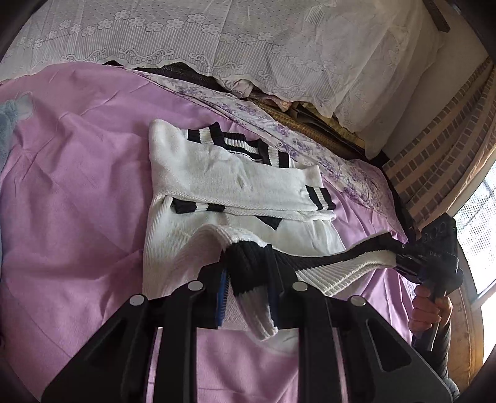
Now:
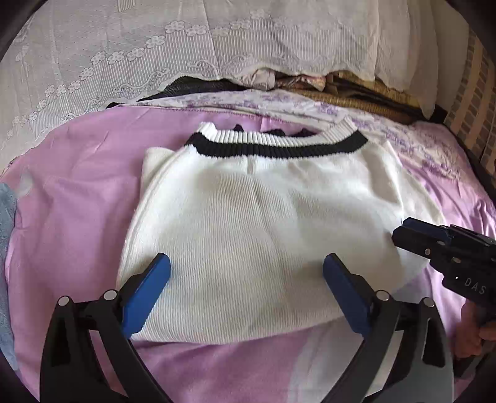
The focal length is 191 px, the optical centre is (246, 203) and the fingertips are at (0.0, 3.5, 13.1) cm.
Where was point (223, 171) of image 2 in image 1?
[198, 153]
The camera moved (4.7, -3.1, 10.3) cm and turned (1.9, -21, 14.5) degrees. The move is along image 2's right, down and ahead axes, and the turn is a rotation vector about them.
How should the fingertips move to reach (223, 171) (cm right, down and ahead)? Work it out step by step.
In image 1: (198, 153)
Lens distortion: too large to triangulate
Depth ≈ 19.0 cm
Right of the camera = (x − centre x) × depth / focal length = (223 − 246) × 19.0 / 191 = -2.3 cm
Down from the camera = (y − centre y) × depth / focal length = (171 − 203) × 19.0 / 191 = -3.2 cm
From the fingertips = (right, down, depth) − fingertips = (-2.3, -3.2, 19.0) − (0.0, 3.5, 13.1) = (-2.3, -6.7, 5.9) cm
Is that point where the fingertips would close? no
